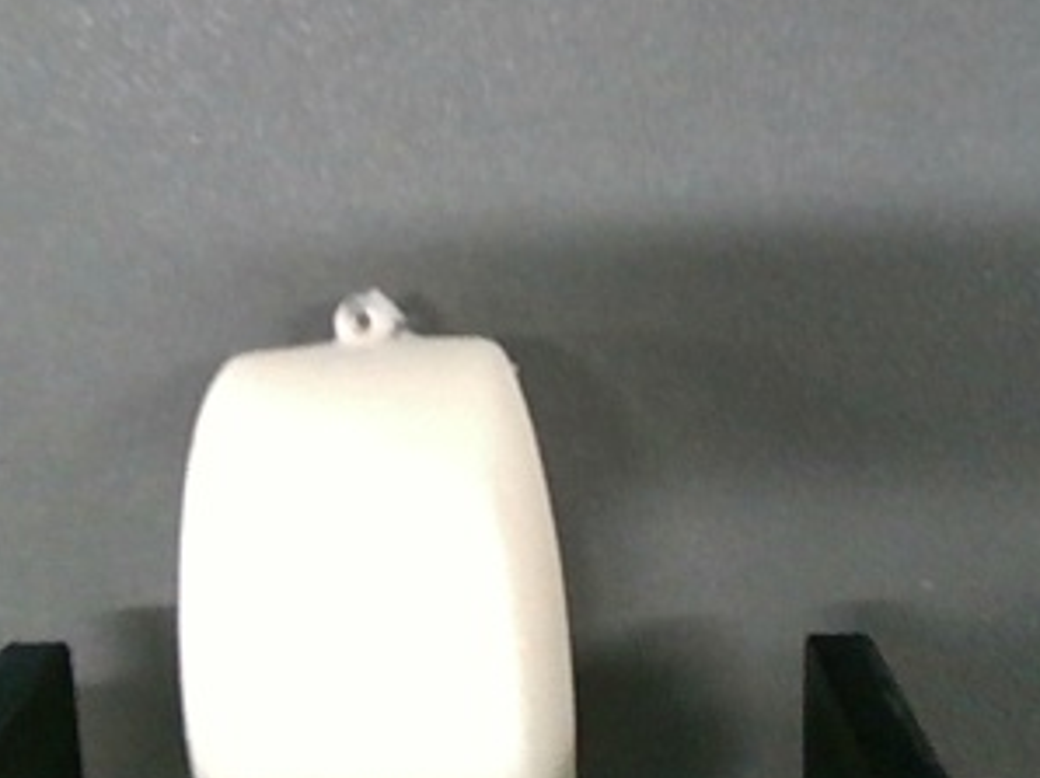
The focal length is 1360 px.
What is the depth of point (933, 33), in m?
0.152
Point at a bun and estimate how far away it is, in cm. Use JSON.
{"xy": [375, 626], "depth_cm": 12.5}
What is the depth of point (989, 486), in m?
0.155
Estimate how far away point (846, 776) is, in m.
0.131
